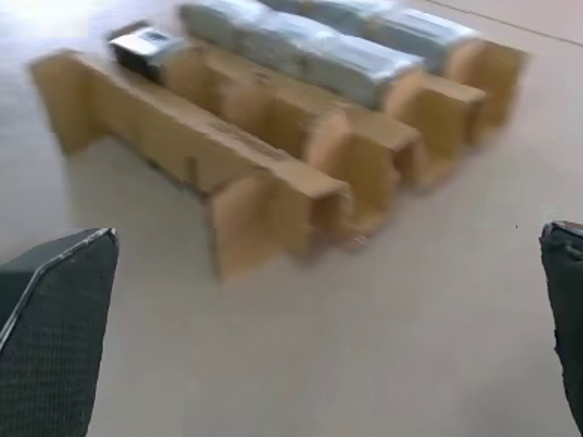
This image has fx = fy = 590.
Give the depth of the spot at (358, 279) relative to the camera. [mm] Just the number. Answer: 212
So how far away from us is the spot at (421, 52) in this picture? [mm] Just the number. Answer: 282
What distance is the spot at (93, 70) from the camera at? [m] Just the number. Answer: 0.289
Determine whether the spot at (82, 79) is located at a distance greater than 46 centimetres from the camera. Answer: No
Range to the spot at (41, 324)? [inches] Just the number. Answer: 2.8
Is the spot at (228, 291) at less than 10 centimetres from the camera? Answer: No
